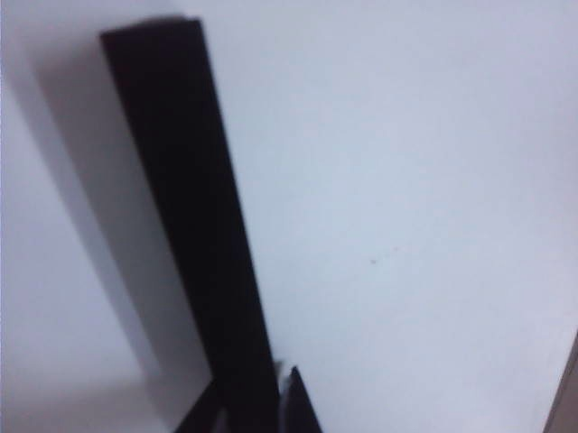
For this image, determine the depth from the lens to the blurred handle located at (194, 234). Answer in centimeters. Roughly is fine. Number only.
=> 7
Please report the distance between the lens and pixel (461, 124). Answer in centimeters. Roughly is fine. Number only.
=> 8
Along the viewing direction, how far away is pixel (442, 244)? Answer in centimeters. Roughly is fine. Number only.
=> 10
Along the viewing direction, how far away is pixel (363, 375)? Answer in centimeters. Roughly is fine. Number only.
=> 11
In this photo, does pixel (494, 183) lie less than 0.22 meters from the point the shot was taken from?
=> Yes
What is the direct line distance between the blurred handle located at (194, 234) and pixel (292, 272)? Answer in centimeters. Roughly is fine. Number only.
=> 3
